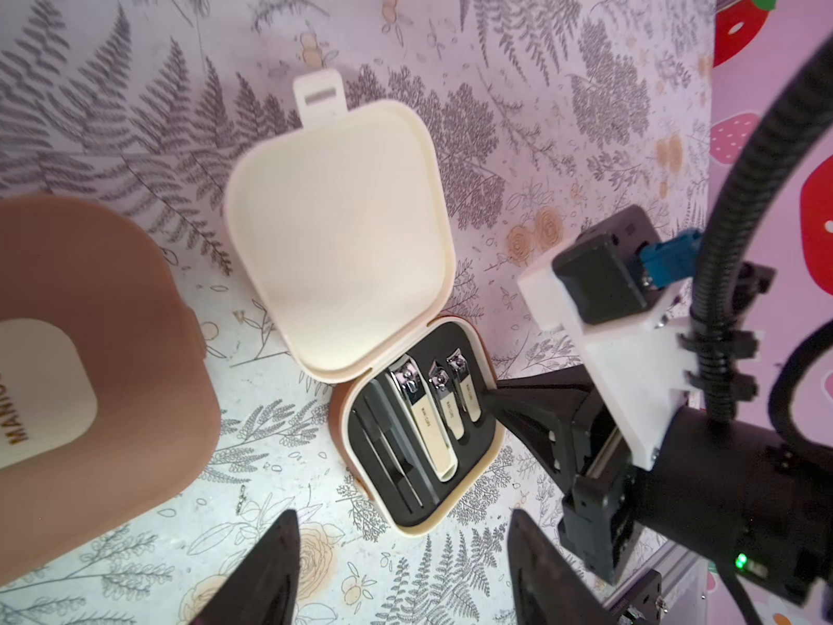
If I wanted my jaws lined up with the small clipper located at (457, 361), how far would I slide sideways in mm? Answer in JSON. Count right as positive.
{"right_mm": 30}
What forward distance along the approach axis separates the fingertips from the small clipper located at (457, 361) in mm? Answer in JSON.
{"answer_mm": 122}
